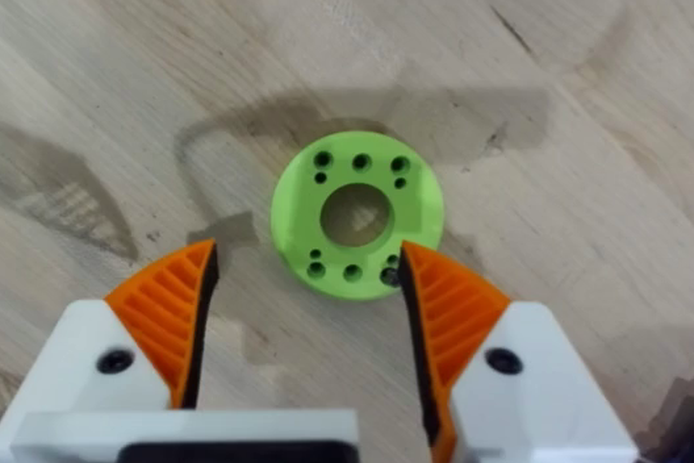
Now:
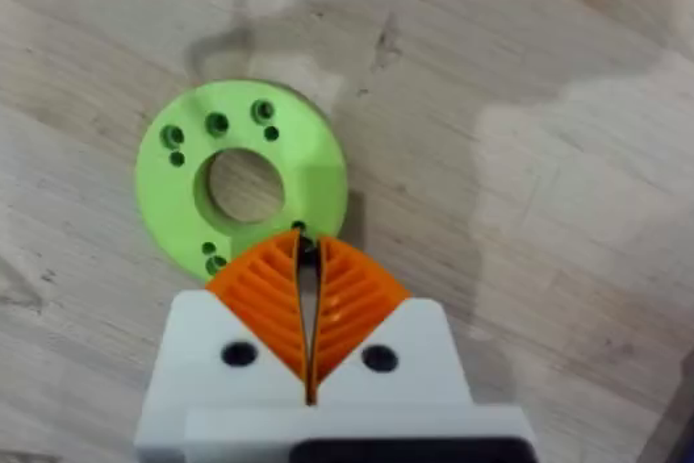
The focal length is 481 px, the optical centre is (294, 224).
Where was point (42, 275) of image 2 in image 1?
[148, 234]
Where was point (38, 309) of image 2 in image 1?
[131, 262]
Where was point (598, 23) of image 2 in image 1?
[641, 176]
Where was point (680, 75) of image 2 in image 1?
[681, 229]
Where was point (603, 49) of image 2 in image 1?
[639, 195]
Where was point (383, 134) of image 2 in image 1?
[470, 206]
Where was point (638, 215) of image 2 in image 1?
[626, 320]
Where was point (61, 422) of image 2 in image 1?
hidden
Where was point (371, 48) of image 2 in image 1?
[483, 141]
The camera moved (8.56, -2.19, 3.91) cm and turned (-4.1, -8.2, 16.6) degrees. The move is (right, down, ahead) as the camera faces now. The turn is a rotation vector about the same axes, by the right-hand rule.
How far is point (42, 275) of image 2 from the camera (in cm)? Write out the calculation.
Match in image 1: (148, 234)
Lens distortion: small
With the camera's turn undone = (148, 234) rotated by (4.1, 8.2, -16.6) degrees = (224, 230)
Disparity in x = 224 − 42 = 182 px
Pixels from centre = 224 − 294 = -70 px
Depth = (focal length × move right − pixels from centre × move ahead) / disparity = (481 × 8.56 − (-70) × 3.91) / 182 = (4117.36 − (-273.7)) / 182 = 4391.06 / 182 = 24.1 cm
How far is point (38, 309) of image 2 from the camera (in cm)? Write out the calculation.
Match in image 1: (131, 262)
Lens distortion: small
With the camera's turn undone = (131, 262) rotated by (4.1, 8.2, -16.6) degrees = (216, 261)
Disparity in x = 216 − 38 = 178 px
Pixels from centre = 216 − 294 = -78 px
Depth = (focal length × move right − pixels from centre × move ahead) / disparity = (481 × 8.56 − (-78) × 3.91) / 178 = (4117.36 − (-304.98)) / 178 = 4422.34 / 178 = 24.8 cm
